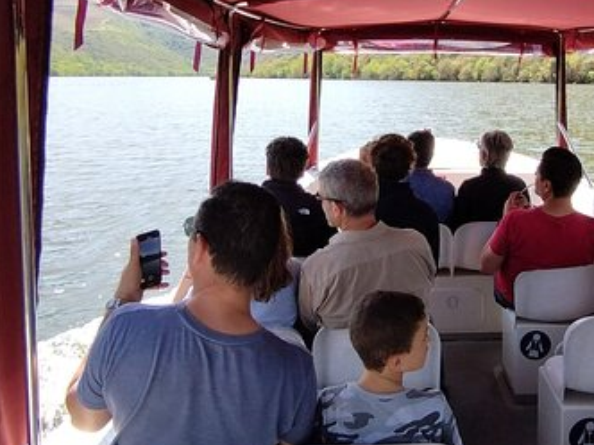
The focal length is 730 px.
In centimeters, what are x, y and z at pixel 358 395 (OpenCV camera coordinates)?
(14, 38, 164)

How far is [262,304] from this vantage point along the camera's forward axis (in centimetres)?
247

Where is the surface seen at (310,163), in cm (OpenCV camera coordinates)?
(13, -53, 654)

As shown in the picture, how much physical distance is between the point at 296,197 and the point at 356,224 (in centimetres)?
74

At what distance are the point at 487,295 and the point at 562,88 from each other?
2950mm

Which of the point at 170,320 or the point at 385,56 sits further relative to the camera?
the point at 385,56

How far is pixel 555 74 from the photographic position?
6.07 meters

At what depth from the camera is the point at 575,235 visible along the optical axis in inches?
112

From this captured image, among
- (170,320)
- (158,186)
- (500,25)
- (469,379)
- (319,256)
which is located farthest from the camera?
(158,186)

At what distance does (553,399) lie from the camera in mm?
2330

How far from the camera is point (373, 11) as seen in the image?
5038mm

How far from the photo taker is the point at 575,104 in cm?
3083

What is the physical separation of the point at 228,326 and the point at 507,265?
190 cm

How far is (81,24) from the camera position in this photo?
2.60m

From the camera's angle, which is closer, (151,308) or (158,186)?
(151,308)

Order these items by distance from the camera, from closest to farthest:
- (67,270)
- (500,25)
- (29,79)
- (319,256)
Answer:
(29,79) → (319,256) → (500,25) → (67,270)

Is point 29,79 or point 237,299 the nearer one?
point 237,299

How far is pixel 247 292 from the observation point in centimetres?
146

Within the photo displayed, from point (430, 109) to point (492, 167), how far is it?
82.2 ft

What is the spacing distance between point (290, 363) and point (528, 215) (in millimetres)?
1730

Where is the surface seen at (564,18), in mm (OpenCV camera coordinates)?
(1942, -1479, 4981)

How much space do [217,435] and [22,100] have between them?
1.02 m

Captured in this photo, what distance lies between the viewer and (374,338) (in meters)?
1.56
